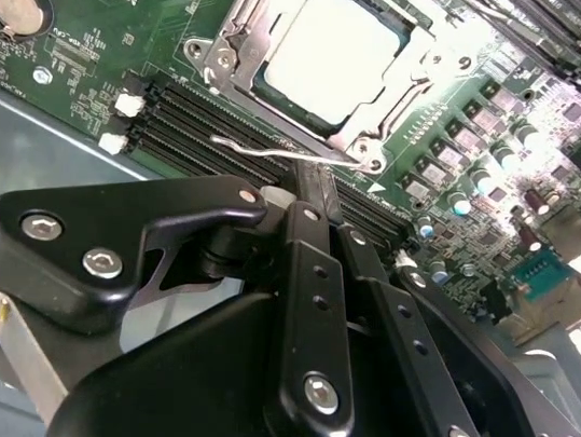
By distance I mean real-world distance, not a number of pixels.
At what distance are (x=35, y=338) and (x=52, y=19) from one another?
153mm

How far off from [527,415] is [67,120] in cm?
20.3

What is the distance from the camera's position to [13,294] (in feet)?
0.227

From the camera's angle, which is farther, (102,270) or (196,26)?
(196,26)

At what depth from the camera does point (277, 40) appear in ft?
0.538

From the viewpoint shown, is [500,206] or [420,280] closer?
[420,280]

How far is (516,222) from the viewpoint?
0.709 feet

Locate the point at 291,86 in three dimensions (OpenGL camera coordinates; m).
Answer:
(0.000, 0.053, -0.172)

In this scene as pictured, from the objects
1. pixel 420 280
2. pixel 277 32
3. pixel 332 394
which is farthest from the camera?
pixel 277 32

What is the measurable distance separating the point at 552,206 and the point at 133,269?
0.206 metres

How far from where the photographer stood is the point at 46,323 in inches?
2.70

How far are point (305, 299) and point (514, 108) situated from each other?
0.150 metres

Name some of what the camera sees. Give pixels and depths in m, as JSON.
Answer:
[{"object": "cpu", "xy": [333, 49], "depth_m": 0.164}]

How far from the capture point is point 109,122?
174 millimetres

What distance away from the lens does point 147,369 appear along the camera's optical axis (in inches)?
2.41

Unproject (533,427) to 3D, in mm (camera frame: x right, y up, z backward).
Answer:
(45, -39, -81)

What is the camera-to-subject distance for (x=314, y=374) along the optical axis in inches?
2.60

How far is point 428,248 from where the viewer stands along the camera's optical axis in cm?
22.7
